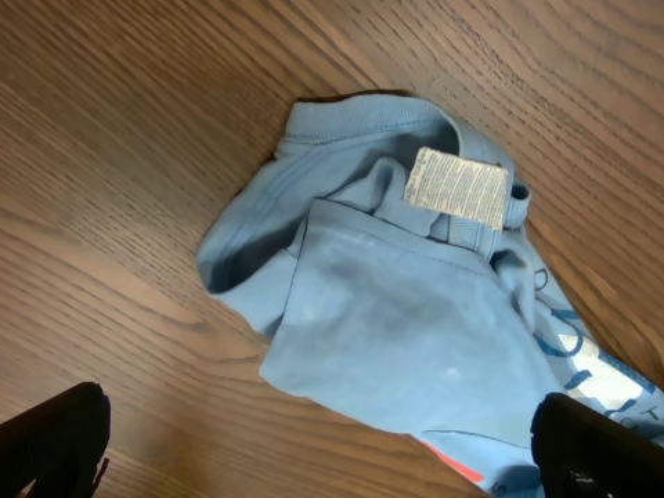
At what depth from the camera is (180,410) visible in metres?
0.281

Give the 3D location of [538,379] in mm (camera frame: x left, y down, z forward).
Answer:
(-112, 71, 245)

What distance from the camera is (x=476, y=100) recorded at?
0.702 feet

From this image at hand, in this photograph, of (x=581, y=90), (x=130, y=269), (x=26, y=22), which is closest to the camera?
(x=26, y=22)

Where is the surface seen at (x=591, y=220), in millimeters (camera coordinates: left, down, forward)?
(-141, -15, 245)

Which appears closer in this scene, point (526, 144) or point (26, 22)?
point (26, 22)

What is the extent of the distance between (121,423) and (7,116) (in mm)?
191

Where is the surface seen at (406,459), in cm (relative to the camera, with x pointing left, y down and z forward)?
(-5.2, 14.8, 31.4)

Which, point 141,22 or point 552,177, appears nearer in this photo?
point 141,22

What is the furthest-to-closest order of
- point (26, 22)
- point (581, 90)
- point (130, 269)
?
point (130, 269), point (581, 90), point (26, 22)

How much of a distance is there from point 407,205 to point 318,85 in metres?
0.069

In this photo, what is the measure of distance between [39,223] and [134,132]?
71 mm

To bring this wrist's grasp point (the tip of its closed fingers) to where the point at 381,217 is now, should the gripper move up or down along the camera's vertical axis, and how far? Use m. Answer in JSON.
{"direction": "up", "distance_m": 0.049}

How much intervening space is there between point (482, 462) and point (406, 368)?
4.86 inches

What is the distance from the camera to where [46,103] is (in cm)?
20.1

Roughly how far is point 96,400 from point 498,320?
190mm

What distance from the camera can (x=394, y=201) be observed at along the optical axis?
208 mm

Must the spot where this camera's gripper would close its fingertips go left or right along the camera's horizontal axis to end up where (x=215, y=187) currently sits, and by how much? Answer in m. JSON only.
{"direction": "left", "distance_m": 0.055}

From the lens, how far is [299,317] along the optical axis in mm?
220

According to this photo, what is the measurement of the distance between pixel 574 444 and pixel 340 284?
0.143 m

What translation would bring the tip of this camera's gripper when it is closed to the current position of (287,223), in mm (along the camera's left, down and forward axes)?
(20, -47, 129)

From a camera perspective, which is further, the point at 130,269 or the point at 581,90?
the point at 130,269

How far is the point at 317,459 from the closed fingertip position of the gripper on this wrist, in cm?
24.0

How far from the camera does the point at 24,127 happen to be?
20.4 centimetres

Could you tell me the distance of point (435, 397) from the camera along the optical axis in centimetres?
24.8

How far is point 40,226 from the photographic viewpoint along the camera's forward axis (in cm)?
22.4

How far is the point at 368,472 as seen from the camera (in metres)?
0.317
